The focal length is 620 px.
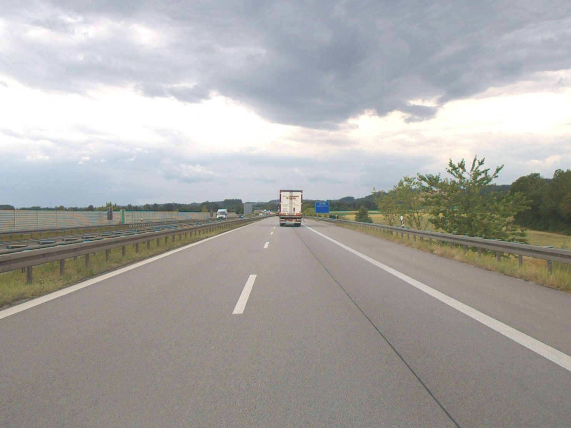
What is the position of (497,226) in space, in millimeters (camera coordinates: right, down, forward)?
(12691, 687, 37172)

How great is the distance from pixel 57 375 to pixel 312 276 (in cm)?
960

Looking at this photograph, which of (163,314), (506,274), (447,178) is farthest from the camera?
(447,178)

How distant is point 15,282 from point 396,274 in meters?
8.88

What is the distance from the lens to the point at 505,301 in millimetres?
11069

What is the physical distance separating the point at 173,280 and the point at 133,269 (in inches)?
112

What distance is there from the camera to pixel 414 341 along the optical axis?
756 cm

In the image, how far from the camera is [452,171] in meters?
39.8

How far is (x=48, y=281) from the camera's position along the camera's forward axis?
13705 millimetres

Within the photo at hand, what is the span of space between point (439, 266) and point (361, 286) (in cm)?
590

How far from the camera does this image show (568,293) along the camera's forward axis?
12.1m

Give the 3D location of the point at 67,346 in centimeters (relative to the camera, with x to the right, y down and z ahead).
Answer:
(-249, 144, 709)

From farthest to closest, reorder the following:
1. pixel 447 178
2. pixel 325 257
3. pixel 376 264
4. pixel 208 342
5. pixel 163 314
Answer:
pixel 447 178 → pixel 325 257 → pixel 376 264 → pixel 163 314 → pixel 208 342

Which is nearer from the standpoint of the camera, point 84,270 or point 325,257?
point 84,270

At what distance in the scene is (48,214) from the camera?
56970 millimetres

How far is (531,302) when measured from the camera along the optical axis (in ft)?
35.9

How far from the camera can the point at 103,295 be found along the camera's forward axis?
449 inches

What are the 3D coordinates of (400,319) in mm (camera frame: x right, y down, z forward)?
(1666, 1459, 9009)

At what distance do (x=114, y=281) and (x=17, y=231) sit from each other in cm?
3525

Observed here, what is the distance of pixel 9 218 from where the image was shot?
48255 mm

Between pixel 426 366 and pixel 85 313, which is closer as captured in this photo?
pixel 426 366

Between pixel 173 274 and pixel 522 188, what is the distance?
23.2 metres

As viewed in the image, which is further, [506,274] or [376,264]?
[376,264]
